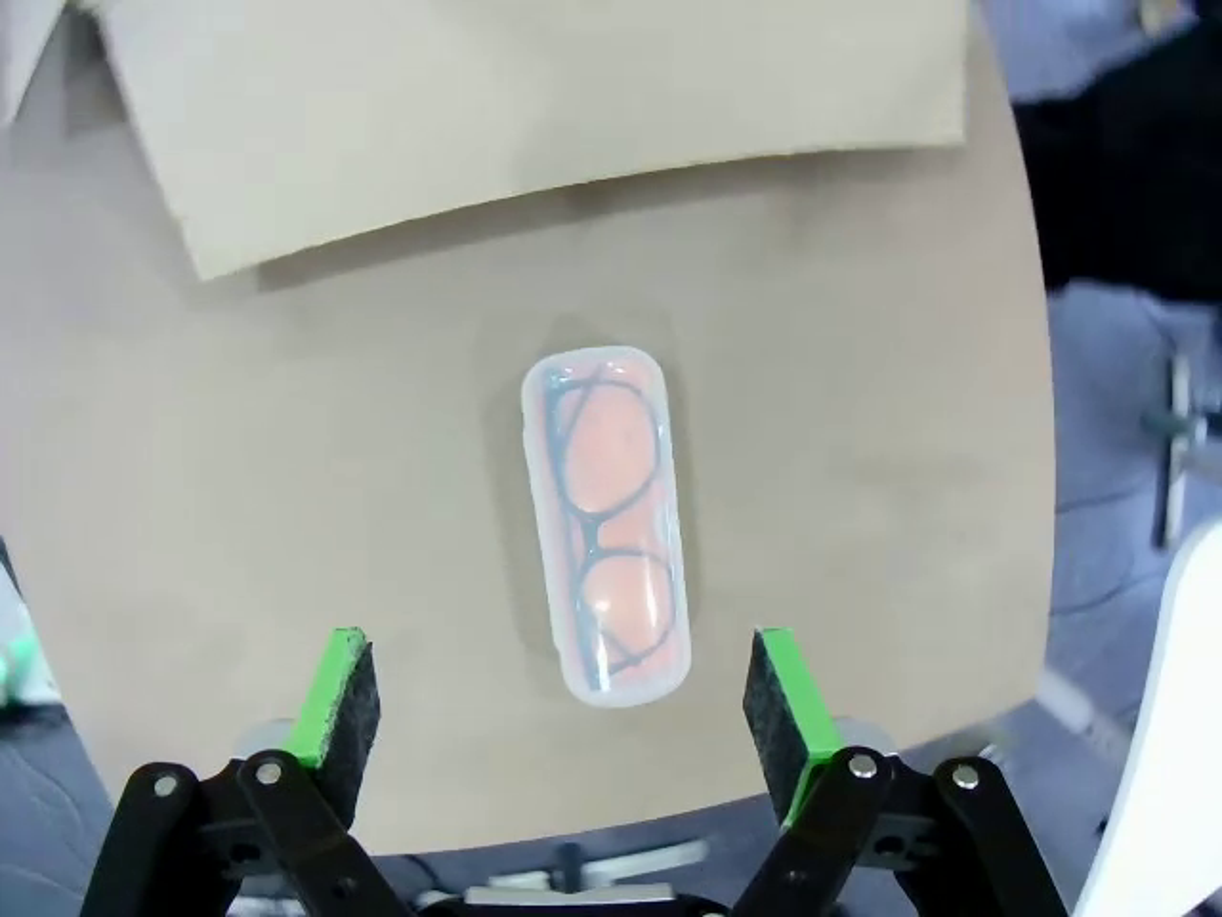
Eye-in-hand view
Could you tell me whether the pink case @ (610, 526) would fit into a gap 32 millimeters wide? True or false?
false
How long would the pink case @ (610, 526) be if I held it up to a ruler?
16.7 centimeters
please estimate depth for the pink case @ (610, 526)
30.9 centimeters
